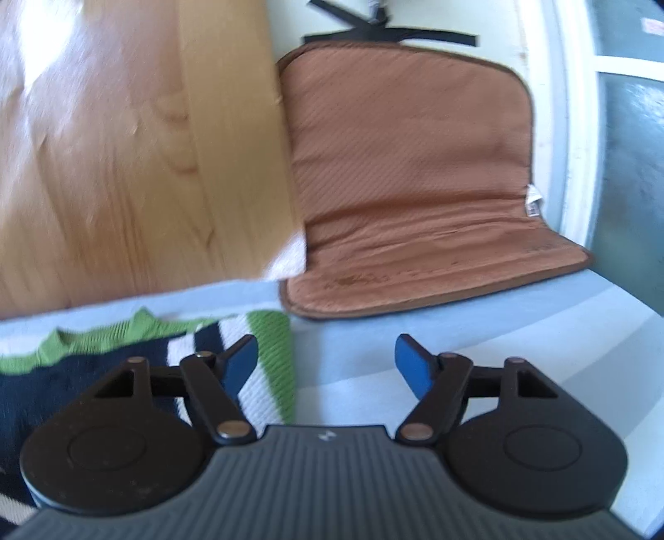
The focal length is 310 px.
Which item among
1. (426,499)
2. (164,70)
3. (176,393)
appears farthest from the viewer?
(164,70)

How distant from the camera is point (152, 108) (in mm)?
280

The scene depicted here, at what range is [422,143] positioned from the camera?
1.198 feet

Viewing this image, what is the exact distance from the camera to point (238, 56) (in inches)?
11.19

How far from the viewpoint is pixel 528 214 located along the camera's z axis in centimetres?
43.5

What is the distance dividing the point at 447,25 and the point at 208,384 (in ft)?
1.742

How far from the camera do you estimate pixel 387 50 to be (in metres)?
0.319

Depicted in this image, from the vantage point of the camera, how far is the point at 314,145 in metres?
0.340

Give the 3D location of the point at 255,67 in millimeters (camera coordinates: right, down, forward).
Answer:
(-94, -247, 294)

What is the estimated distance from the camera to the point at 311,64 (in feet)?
1.009

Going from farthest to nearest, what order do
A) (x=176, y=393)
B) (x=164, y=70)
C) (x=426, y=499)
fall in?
(x=164, y=70), (x=176, y=393), (x=426, y=499)

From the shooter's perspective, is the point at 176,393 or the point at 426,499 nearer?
the point at 426,499

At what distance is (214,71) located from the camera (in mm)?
284

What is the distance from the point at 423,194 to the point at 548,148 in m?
0.263

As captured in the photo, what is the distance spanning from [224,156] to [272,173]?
62 millimetres

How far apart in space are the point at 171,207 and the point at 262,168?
0.394 ft

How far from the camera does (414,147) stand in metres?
0.365

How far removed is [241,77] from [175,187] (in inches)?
6.05

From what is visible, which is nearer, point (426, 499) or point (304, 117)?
point (426, 499)

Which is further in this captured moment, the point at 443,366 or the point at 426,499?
the point at 443,366

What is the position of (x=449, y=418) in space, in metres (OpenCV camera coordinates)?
(0.026, 0.033, 0.062)

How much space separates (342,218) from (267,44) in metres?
0.244

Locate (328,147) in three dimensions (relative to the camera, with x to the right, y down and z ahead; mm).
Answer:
(-8, -153, 344)
